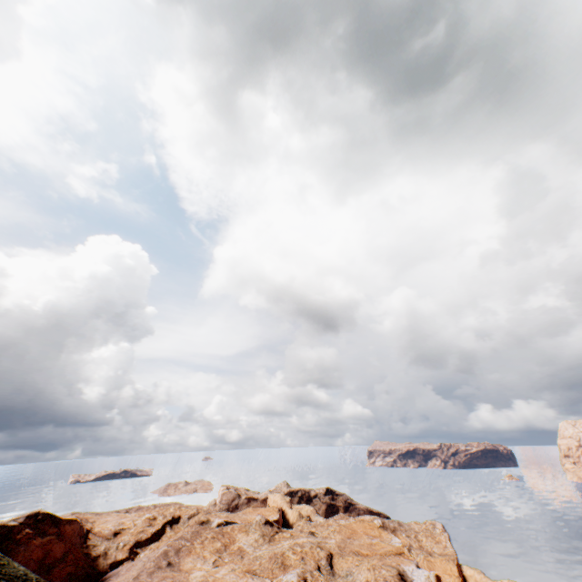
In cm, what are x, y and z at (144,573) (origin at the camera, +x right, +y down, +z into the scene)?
(-1792, 3445, 3550)

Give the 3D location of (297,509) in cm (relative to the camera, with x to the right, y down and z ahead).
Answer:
(180, 5773, 7681)

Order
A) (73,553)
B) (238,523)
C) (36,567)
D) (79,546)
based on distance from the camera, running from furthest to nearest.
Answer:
1. (238,523)
2. (79,546)
3. (73,553)
4. (36,567)

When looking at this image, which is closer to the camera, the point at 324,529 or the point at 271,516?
the point at 324,529

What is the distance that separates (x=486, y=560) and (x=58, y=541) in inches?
3201

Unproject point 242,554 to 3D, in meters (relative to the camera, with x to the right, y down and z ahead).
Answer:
(-7.28, 39.41, 43.56)

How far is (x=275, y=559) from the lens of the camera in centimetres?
3656

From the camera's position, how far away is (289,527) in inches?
2808

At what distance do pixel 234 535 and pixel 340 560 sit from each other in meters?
22.2

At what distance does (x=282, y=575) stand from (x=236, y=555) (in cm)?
1471

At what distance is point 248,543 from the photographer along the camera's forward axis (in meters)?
47.3

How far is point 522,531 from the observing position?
261ft

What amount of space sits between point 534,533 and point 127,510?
109 meters

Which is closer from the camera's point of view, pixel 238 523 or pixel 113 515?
pixel 238 523

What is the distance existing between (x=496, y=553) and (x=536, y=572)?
32.7 ft

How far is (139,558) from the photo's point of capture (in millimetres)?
46219

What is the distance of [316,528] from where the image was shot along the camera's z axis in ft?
181

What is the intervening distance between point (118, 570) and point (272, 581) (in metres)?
25.9

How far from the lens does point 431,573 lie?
105ft

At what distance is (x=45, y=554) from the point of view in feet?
123

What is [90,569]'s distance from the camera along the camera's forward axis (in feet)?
135

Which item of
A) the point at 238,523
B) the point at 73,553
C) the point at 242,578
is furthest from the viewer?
the point at 238,523

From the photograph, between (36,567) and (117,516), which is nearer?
(36,567)
